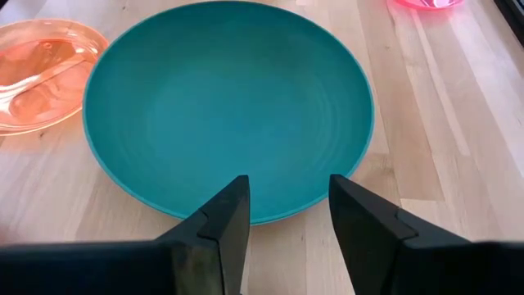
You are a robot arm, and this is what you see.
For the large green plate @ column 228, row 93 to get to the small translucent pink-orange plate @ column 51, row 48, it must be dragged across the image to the left.
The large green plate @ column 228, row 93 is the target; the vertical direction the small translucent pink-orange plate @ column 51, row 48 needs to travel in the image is down.
